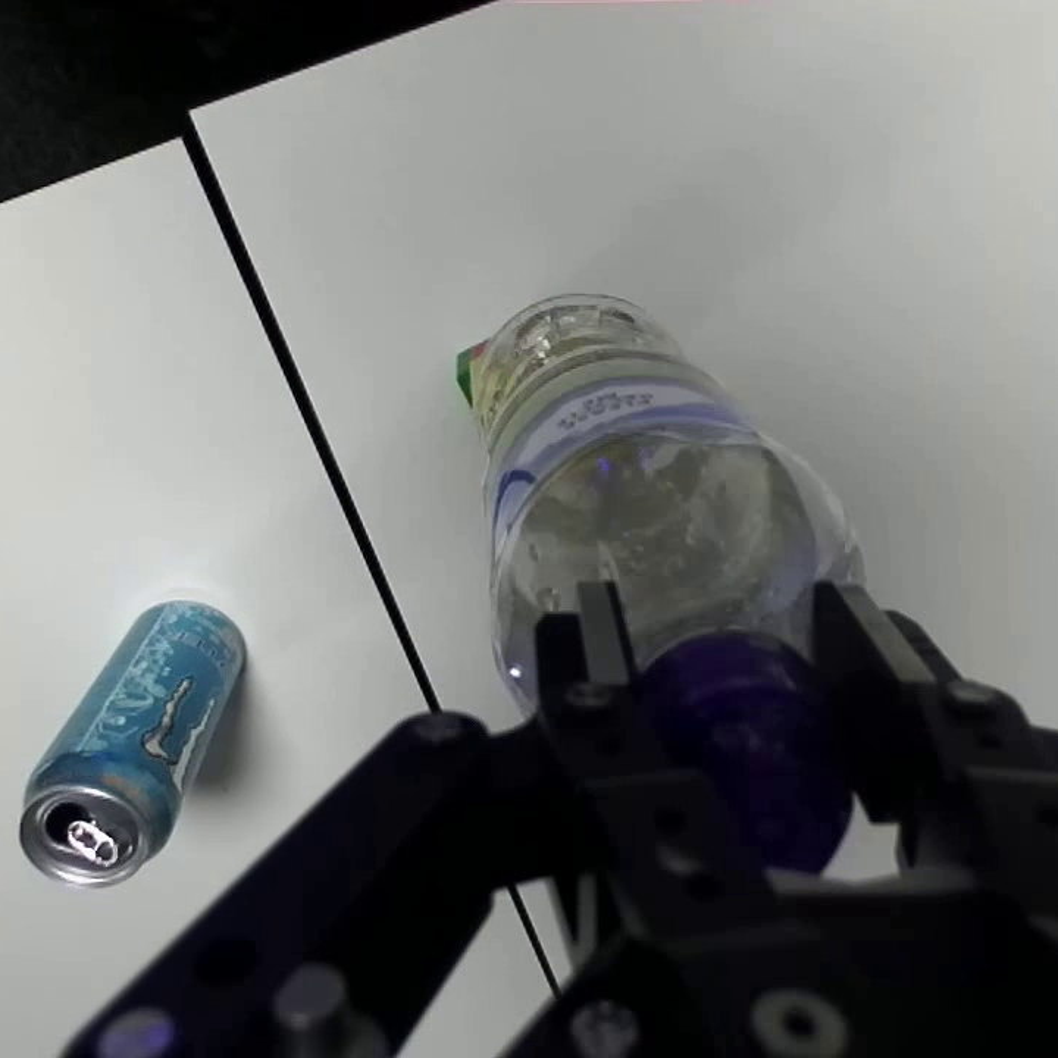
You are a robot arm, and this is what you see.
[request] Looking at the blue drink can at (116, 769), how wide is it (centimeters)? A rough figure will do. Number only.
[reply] 6
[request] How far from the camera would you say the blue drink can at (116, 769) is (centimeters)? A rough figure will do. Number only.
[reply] 43
